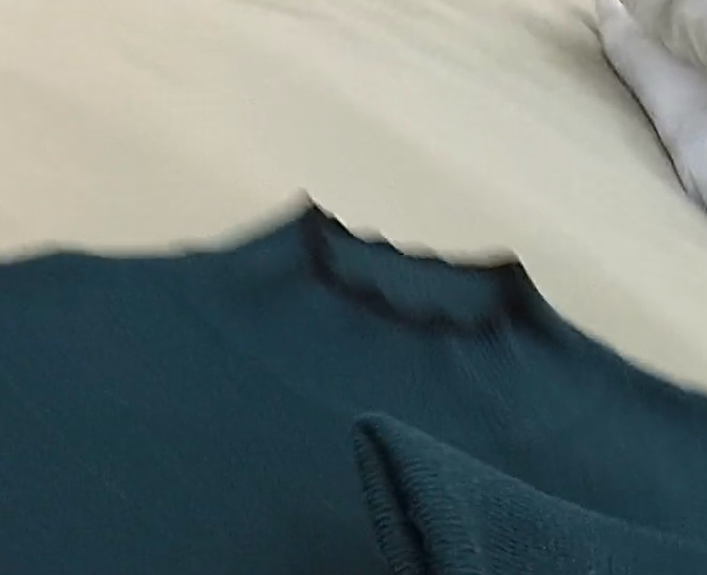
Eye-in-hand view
how much further back is the surface at column 441, row 42 compared to the dark green knit sweater at pixel column 34, row 491
Answer: 40.6 cm
the depth at the surface at column 8, row 270?
Answer: 19.2 cm
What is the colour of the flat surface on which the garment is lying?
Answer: The surface is a pale beige or cream colour.
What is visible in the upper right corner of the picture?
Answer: Part of a white, soft-looking item that appears to be made of fabric is visible there.
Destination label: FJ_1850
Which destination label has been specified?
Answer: The specified destination label is FJ_1850.
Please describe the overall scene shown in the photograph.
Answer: A dark teal knitted garment is spread across a smooth, pale beige fabric surface, with its neckline near the middle of the view and a folded ribbed portion in the foreground. Part of a white, soft-looking item is visible at the upper right edge.
How far is the beige bed at pixel column 87, row 82 from where the picture was taken?
Answer: 31.4 cm
